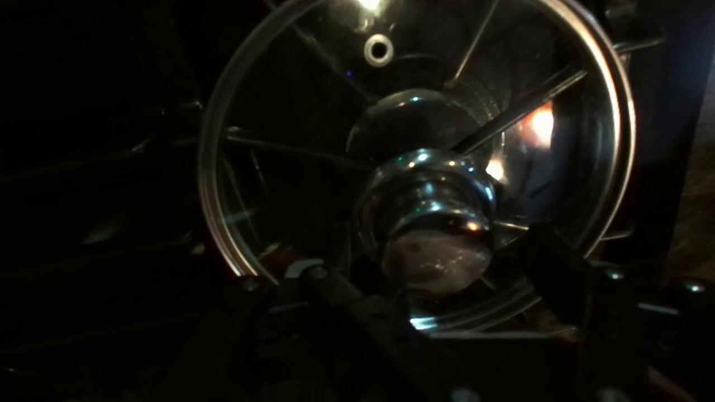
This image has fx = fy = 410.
A gripper closing on the shiny knob needs an opening of about 56 mm.
